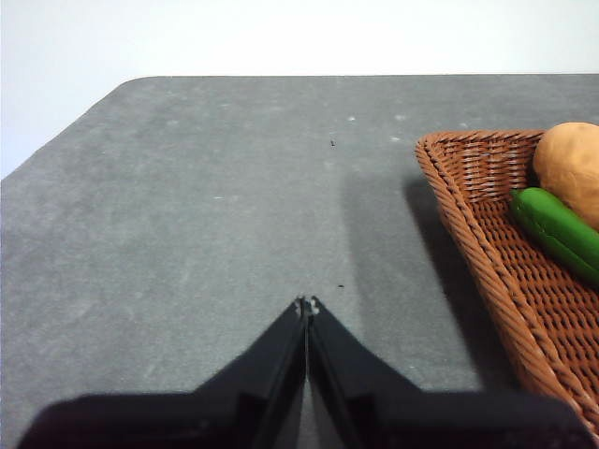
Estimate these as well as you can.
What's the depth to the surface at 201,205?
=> Looks like 39.1 cm.
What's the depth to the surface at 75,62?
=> Looks like 70.1 cm.
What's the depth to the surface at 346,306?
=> Looks like 28.7 cm.
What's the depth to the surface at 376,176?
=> Looks like 43.5 cm.
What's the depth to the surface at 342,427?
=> Looks like 7.8 cm.
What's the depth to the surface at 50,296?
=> Looks like 29.4 cm.
